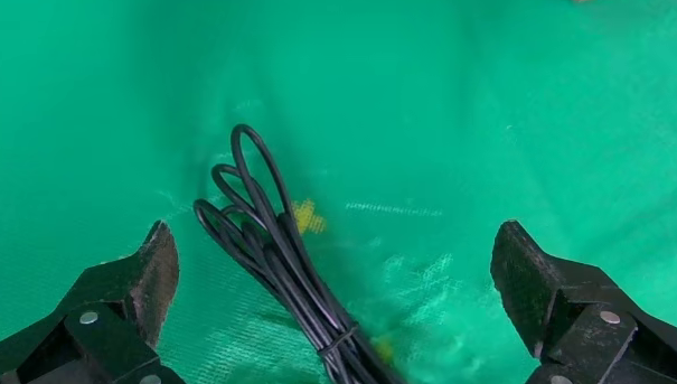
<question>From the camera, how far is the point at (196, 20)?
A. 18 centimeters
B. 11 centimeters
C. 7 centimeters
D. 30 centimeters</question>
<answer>A</answer>
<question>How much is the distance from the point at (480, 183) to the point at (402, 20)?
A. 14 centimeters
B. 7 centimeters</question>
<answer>B</answer>
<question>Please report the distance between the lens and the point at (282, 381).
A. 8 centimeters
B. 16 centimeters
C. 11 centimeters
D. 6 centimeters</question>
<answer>B</answer>
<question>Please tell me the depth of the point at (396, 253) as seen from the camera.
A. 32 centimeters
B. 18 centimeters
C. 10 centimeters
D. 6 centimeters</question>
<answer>B</answer>
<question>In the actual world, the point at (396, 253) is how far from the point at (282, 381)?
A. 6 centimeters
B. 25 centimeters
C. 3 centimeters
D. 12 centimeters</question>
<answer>A</answer>
